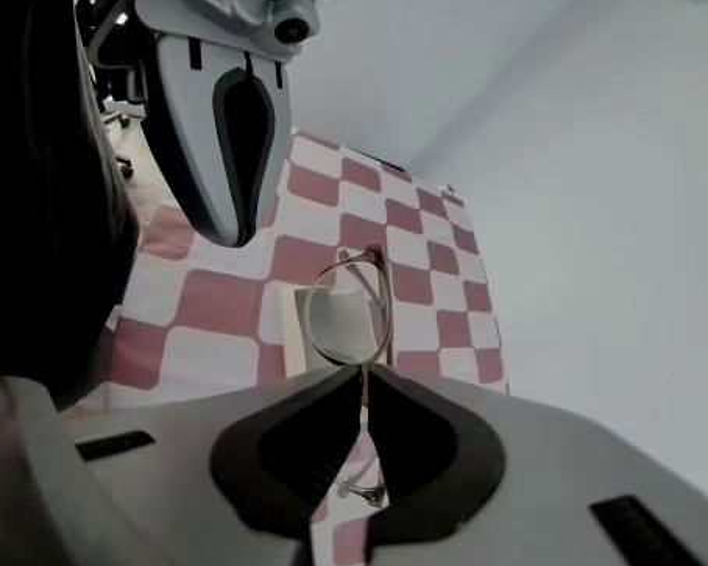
From the viewpoint of this photo, the surface at (400, 261) is three hundred eighty-four millimetres away.
A string stretched from the surface at (423, 197) to the surface at (476, 200) would measure eight hundred thirty-two millimetres.
The depth at the surface at (518, 281) is nine hundred seven millimetres.
